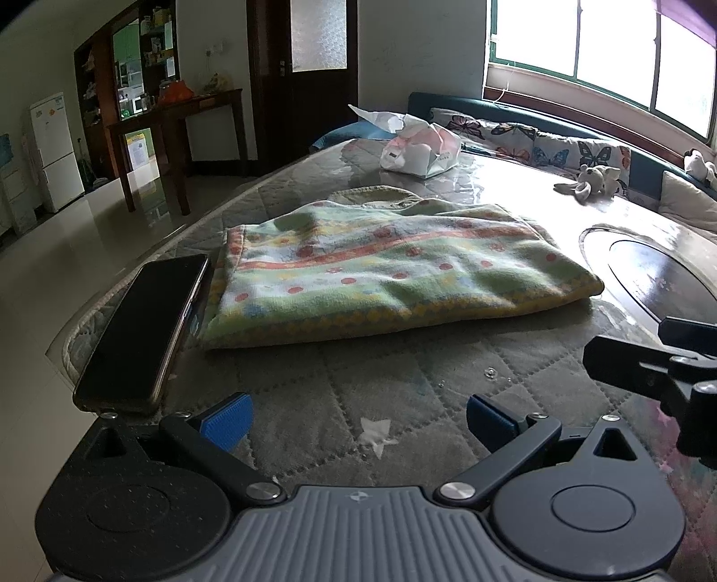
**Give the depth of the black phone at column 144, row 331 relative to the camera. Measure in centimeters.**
20.4 centimeters

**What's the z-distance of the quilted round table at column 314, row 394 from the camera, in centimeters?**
18.4 centimeters

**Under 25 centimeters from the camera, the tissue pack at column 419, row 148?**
nope

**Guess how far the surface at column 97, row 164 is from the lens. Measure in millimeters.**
2841 millimeters

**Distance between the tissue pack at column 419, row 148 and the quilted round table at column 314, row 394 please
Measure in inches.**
15.3 inches

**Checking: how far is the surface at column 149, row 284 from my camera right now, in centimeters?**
24.6 centimeters

